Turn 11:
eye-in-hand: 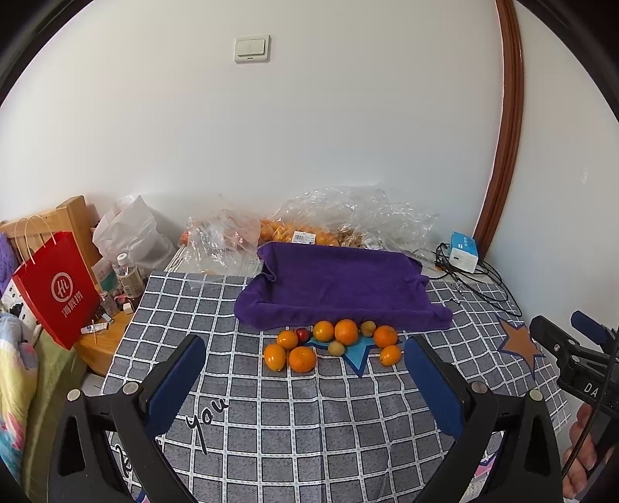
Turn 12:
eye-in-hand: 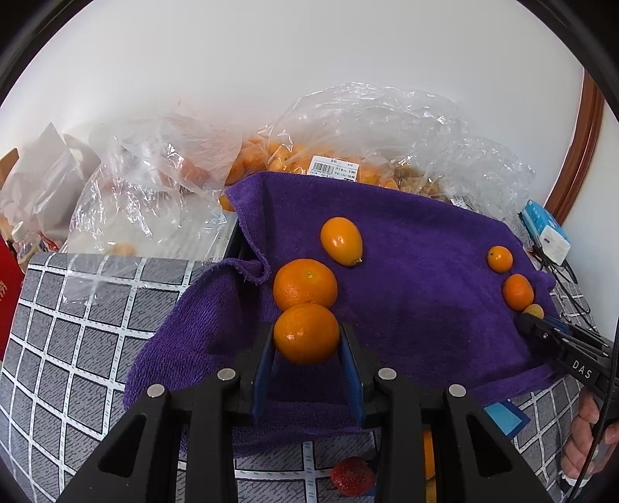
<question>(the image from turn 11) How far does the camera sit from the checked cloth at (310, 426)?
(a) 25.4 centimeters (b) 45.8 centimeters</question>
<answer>(a)</answer>
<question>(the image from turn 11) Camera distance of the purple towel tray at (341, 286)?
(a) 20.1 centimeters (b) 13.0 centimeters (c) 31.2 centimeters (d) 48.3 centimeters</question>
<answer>(d)</answer>
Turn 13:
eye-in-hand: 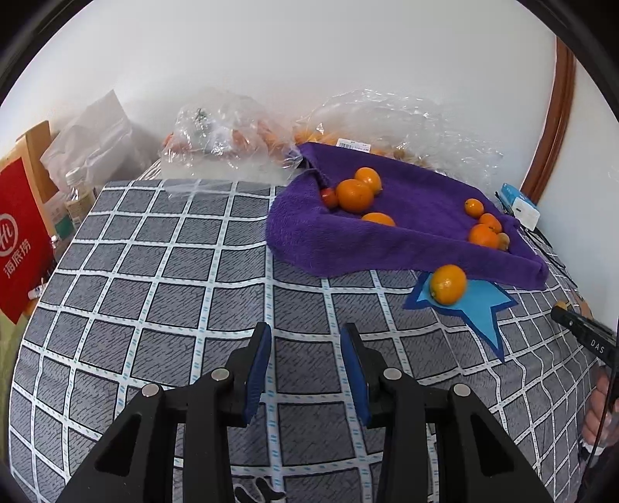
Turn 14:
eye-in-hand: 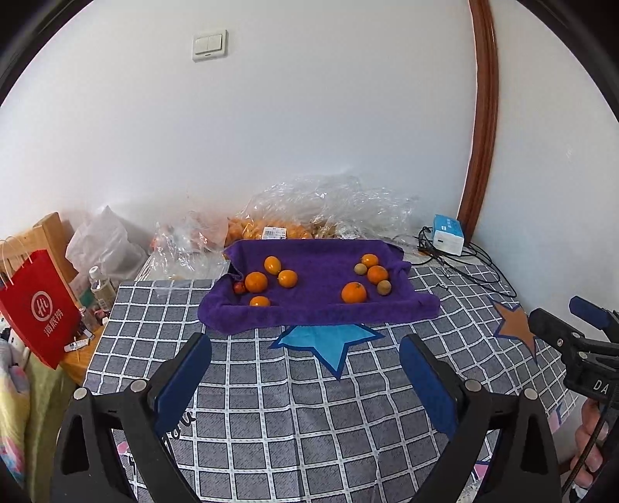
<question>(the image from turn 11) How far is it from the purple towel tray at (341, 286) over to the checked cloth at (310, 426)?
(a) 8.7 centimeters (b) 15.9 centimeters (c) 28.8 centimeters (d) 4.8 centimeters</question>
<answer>(c)</answer>
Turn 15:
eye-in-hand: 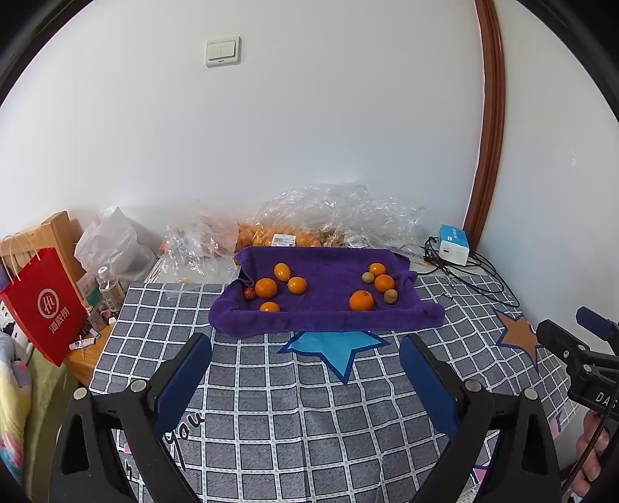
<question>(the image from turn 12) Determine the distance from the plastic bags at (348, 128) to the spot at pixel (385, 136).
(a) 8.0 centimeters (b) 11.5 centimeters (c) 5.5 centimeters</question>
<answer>(c)</answer>
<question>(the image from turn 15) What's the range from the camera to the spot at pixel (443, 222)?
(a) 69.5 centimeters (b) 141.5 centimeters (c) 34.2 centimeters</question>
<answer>(a)</answer>
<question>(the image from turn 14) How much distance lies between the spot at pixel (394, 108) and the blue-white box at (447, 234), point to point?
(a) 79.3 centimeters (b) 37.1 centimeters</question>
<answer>(b)</answer>
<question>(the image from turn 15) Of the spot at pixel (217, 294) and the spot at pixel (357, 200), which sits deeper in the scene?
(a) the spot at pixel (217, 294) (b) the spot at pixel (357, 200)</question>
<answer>(b)</answer>
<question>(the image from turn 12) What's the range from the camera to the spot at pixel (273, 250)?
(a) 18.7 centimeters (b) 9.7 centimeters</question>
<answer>(a)</answer>
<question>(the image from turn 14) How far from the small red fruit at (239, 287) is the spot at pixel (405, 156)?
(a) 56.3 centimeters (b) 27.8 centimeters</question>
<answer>(a)</answer>
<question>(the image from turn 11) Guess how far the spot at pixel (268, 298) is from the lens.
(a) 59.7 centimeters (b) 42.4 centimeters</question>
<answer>(b)</answer>
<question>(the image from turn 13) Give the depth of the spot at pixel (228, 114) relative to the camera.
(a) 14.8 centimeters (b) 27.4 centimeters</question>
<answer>(b)</answer>
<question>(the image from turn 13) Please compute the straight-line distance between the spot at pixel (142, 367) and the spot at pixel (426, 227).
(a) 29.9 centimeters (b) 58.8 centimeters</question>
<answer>(a)</answer>
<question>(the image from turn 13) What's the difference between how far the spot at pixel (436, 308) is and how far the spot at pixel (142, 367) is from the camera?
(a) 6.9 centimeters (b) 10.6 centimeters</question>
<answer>(a)</answer>
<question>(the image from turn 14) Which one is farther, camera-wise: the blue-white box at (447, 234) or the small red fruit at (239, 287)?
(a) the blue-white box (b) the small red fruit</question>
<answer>(a)</answer>
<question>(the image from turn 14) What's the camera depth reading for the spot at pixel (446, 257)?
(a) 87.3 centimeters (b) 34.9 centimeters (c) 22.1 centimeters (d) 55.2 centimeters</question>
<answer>(d)</answer>
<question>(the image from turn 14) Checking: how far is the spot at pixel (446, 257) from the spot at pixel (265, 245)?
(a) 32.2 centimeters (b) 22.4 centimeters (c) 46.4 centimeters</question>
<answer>(c)</answer>
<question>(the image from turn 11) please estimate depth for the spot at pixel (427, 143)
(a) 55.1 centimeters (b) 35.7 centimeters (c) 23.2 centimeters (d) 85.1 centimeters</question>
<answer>(a)</answer>
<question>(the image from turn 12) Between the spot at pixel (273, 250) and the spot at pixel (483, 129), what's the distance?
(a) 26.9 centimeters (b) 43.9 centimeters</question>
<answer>(b)</answer>
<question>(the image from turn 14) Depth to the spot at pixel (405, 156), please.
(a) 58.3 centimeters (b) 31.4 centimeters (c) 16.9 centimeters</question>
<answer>(a)</answer>
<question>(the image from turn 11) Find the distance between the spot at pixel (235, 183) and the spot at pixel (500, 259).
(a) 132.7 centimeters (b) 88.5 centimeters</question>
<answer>(b)</answer>
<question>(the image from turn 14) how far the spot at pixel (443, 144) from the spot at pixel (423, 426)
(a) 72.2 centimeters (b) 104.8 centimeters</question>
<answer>(a)</answer>
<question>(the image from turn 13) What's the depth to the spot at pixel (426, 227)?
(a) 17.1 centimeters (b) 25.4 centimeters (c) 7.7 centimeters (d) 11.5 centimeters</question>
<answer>(b)</answer>
